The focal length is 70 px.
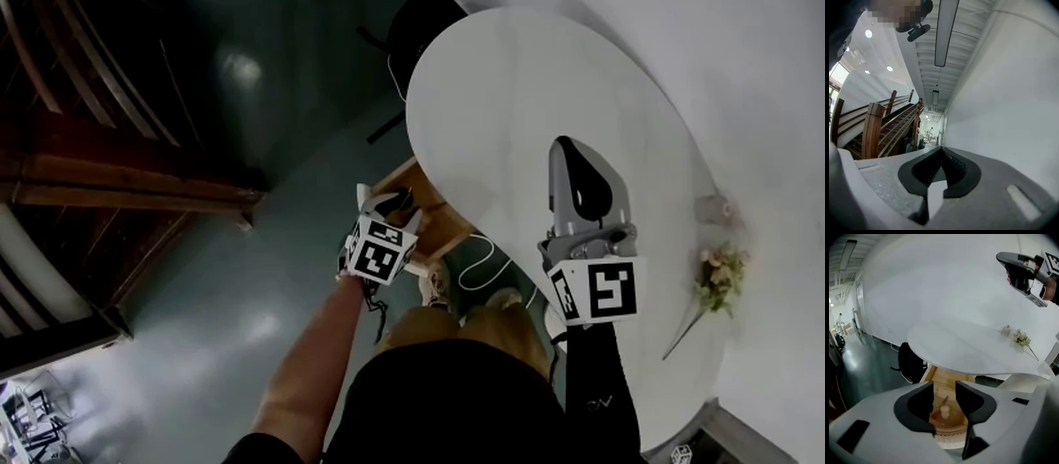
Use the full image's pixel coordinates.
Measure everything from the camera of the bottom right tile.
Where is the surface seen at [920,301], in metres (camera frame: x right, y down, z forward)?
(-0.262, -0.542, 0.651)

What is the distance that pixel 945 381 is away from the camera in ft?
1.211

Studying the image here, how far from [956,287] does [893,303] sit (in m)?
0.925

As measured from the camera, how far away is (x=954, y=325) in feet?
1.528

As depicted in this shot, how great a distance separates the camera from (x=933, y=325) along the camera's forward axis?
0.415 meters

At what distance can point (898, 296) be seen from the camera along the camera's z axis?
677mm

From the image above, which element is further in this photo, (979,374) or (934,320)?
(934,320)

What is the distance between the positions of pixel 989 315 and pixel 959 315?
29.0 cm

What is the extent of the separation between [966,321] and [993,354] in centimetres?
49.8

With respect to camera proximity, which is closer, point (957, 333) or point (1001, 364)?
point (1001, 364)

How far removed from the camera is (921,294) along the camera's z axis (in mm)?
606

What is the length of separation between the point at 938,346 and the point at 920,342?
0.227ft

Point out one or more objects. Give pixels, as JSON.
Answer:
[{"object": "makeup", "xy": [945, 412]}]

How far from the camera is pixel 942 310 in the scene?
65.0cm

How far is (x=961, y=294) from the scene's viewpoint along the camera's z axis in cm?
50.7

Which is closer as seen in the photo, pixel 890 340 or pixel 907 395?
pixel 907 395

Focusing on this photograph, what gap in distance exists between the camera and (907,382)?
852 millimetres

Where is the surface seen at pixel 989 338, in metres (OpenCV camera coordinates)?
(0.274, -0.067, 0.365)
